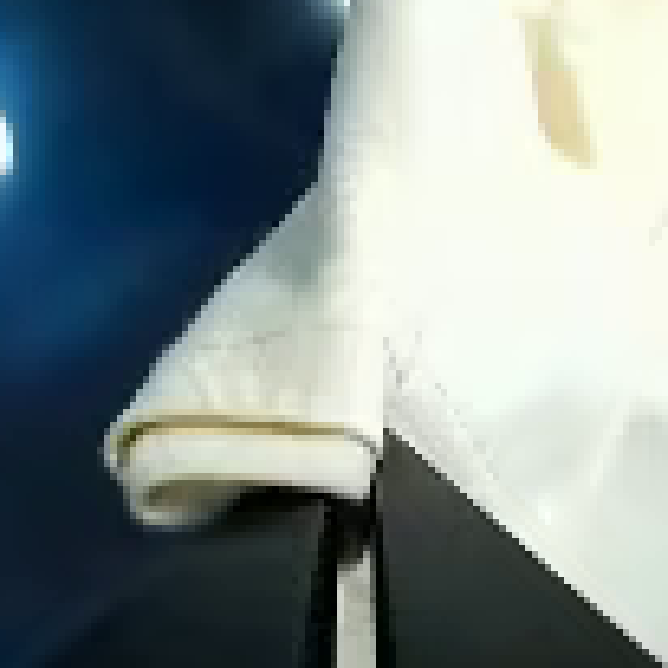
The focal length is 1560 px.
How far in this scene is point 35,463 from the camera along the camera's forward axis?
1.806 ft

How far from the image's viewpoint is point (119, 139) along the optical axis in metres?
0.608

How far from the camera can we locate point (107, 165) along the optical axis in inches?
23.68

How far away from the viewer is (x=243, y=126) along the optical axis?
25.40 inches

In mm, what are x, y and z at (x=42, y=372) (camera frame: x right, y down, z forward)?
(-105, 14, 561)

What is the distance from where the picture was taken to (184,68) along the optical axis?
63.5 centimetres

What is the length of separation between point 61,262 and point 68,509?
92 mm

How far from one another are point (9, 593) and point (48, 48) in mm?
210

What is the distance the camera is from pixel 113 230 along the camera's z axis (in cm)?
59.5

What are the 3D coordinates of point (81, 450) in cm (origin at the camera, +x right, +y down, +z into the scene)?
(-9.0, 4.2, 56.2)

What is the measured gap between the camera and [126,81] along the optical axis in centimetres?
61.7

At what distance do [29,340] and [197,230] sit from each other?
90 millimetres

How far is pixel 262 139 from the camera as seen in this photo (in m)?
0.649

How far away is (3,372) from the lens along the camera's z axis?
0.553 metres

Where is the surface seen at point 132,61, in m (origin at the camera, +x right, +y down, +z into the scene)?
(-0.081, -0.109, 0.621)

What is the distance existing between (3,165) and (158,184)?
0.066 m
